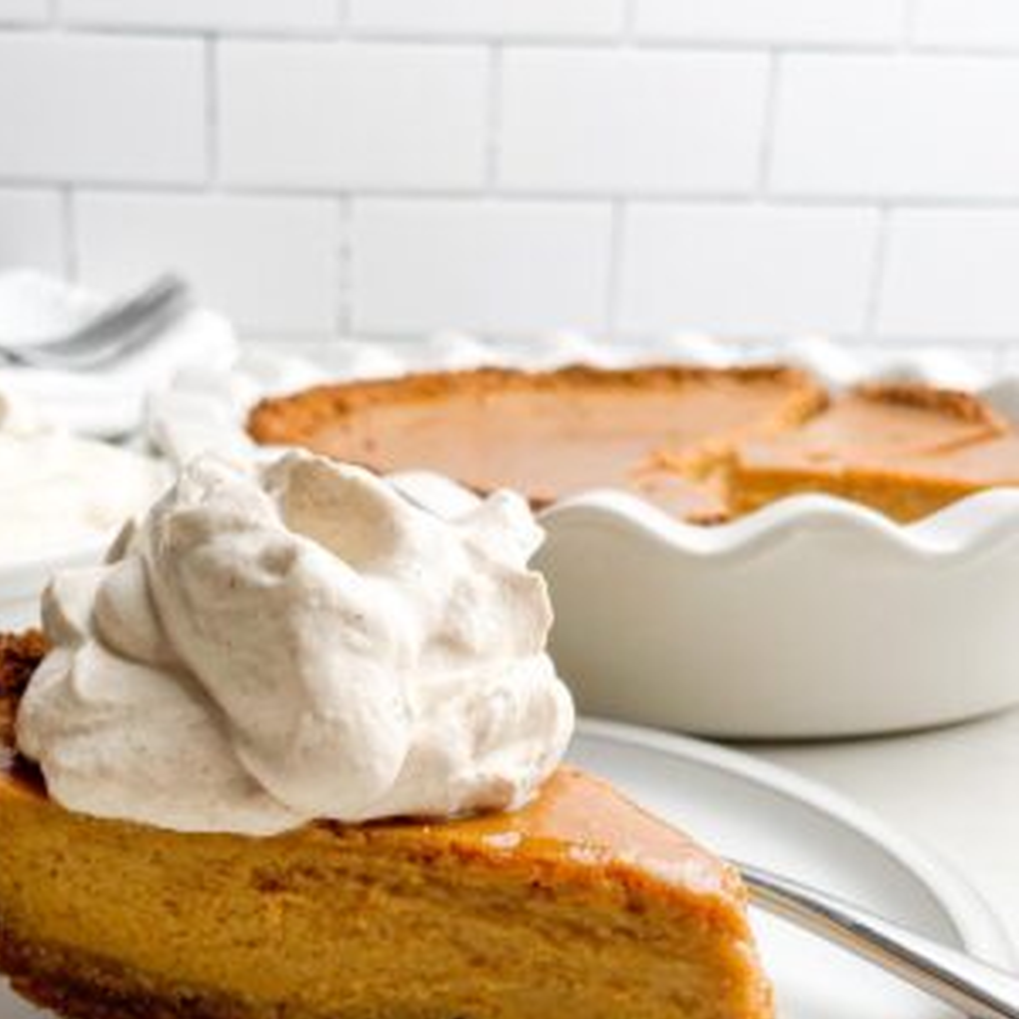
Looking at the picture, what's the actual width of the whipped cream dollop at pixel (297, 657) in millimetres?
62 mm

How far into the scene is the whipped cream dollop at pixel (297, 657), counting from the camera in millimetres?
330 mm

